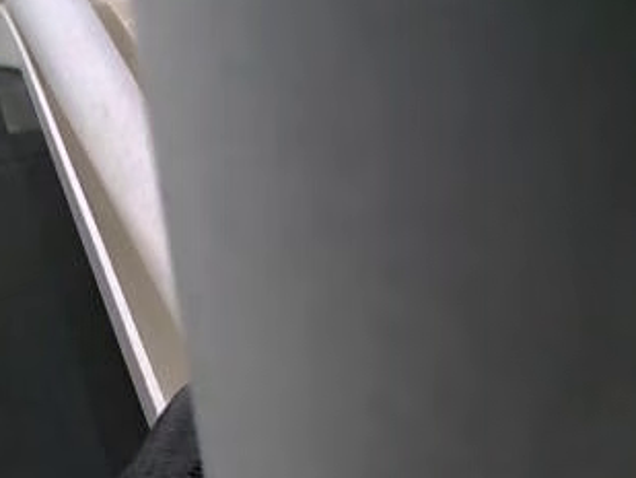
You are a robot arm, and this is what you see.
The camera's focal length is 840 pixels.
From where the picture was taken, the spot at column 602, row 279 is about 1.7 in away.
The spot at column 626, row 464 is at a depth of 1.9 in.
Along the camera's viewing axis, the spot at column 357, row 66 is 1.7 in out.
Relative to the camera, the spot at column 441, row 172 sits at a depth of 1.7 in.
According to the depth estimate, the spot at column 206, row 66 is 1.9 in from the camera.
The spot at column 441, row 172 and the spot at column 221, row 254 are 0.6 in apart.
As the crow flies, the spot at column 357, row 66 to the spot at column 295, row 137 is 0.2 in.
